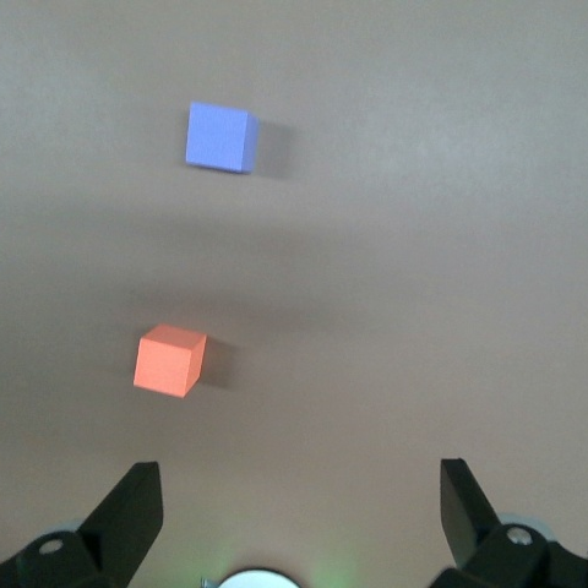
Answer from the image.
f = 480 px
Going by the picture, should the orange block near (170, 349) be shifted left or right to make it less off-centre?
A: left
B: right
B

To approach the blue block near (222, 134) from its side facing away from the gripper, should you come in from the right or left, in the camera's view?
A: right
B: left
B

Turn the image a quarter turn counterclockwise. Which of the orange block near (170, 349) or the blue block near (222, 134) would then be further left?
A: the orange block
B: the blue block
B

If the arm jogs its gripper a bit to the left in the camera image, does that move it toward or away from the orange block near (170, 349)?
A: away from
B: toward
B

